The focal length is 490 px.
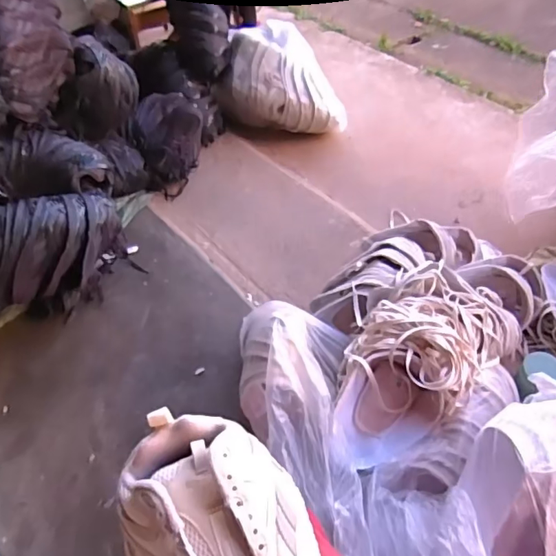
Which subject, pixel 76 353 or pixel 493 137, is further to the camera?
pixel 493 137

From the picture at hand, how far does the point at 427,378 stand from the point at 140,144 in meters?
0.962

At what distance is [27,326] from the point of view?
1.072 metres

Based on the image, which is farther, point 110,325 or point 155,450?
point 110,325

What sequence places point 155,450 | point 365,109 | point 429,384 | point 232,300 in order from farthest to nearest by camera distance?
point 365,109 → point 232,300 → point 429,384 → point 155,450

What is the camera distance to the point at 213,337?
106.0 cm

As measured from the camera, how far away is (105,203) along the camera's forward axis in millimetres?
1029

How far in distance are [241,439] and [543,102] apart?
1.213 m

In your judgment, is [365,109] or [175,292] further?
[365,109]

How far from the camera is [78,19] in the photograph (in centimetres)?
175.2

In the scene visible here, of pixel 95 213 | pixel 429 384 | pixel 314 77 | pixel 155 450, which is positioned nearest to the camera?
pixel 155 450

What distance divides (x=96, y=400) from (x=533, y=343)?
2.948 ft

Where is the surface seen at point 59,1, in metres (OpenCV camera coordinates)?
(-0.740, -0.938, 1.666)

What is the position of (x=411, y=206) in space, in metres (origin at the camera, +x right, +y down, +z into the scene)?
(0.362, -0.194, 1.338)

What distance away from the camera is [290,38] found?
1.424 meters

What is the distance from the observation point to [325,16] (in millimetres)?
2068

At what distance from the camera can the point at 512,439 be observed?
0.621 metres

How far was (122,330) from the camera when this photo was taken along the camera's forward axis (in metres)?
1.079

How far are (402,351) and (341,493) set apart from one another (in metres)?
0.237

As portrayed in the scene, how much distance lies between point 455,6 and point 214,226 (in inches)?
69.06

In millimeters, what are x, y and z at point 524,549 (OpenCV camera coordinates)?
(283, 312, 565)

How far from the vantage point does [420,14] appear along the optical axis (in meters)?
2.087

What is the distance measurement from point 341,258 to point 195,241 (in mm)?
370
